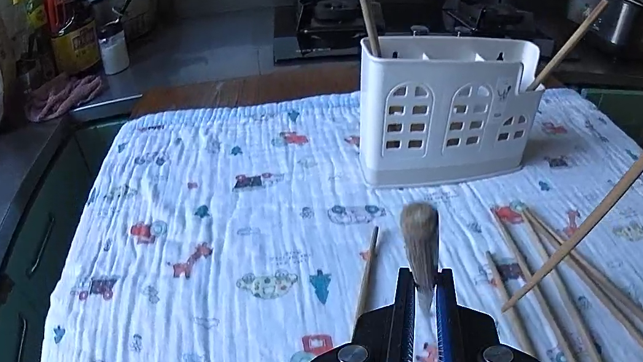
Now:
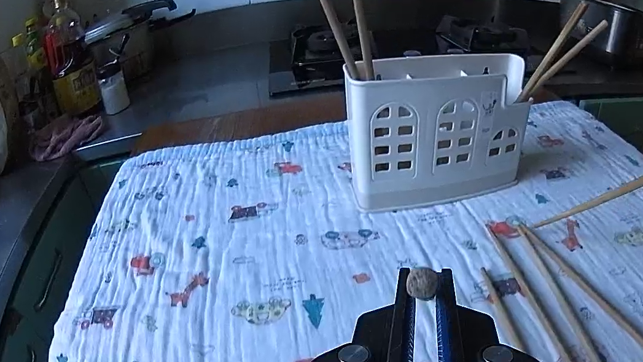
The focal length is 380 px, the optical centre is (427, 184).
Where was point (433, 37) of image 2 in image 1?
[440, 13]
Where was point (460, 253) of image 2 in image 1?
[466, 235]
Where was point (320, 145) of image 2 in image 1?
[326, 116]
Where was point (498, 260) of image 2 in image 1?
[503, 245]
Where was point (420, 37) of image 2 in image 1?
[426, 12]
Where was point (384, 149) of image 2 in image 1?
[397, 126]
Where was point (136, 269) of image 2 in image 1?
[136, 237]
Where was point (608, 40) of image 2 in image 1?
[614, 32]
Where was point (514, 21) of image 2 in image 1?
[522, 4]
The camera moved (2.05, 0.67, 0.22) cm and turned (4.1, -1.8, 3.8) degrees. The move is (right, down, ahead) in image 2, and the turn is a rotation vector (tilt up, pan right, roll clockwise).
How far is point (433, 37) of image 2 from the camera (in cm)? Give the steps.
Same point in image 1: (440, 13)
Lens distortion: too large to triangulate
Estimated depth ≈ 106.8 cm
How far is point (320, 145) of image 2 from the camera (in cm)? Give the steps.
Same point in image 1: (326, 116)
Lens distortion: small
Without the rotation = (326, 116) rotated by (-4.1, 1.8, -3.8) degrees = (336, 150)
Parallax in x = 336 - 320 = 16 px
Pixels from centre = 336 - 427 = -91 px
Depth = (focal length * move right - pixels from centre * move ahead) / parallax = (380 * 2.05 - (-91) * 0.22) / 16 = (779 - (-20.02)) / 16 = 799.02 / 16 = 49.9 cm
